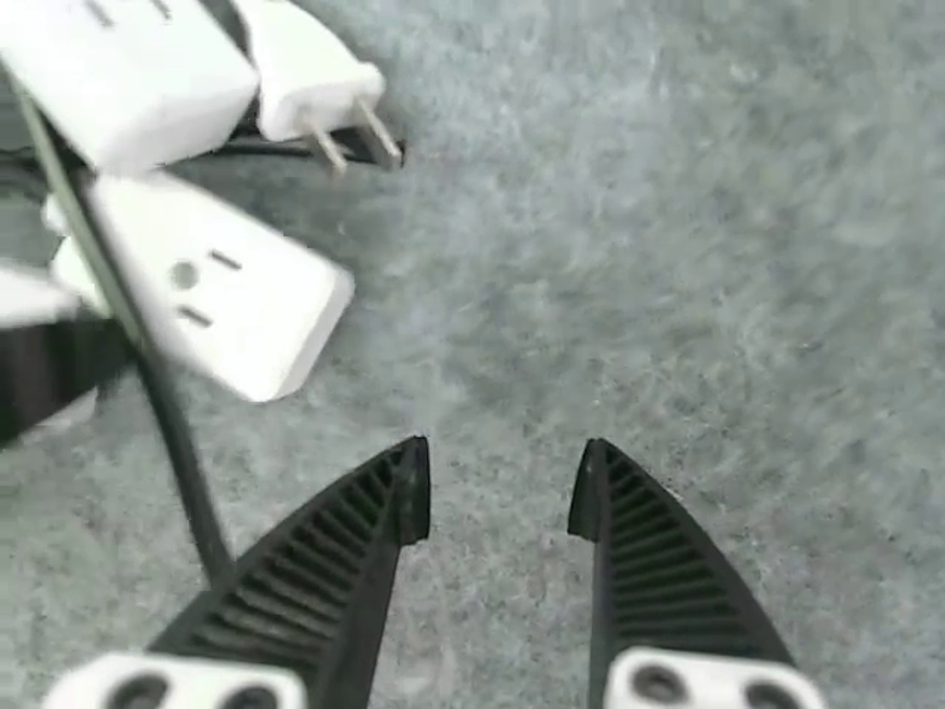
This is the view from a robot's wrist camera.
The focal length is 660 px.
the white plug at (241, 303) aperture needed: 3.0 cm
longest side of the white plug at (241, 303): 4.6 cm
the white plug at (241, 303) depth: 12.1 cm
